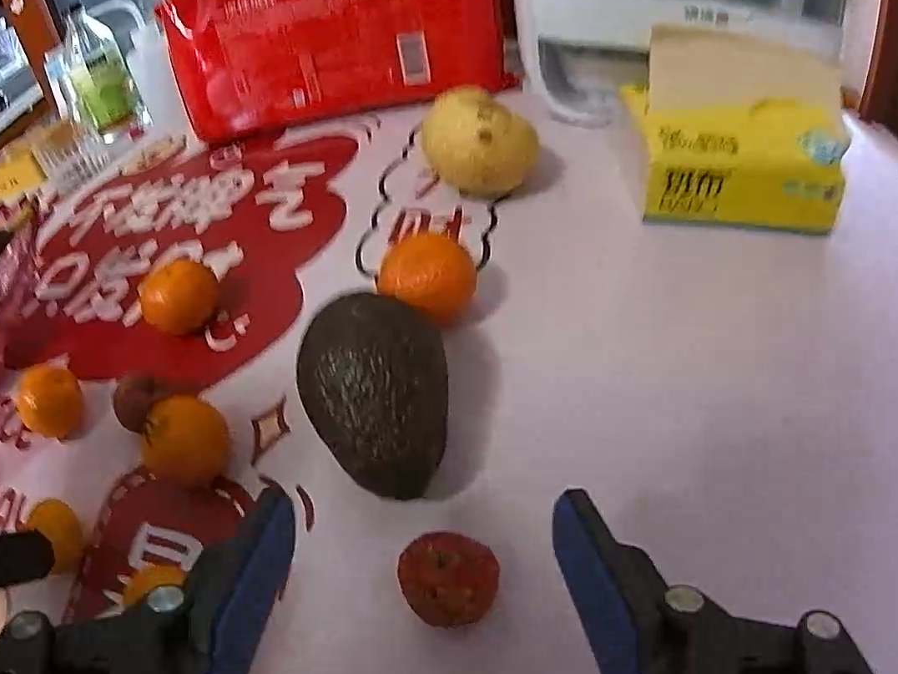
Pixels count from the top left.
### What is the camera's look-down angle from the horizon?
approx. 49 deg

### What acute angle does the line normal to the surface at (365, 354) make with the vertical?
approx. 15 deg

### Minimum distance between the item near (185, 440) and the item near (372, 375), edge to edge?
approx. 0.039 m

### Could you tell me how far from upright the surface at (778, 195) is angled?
approx. 1 deg

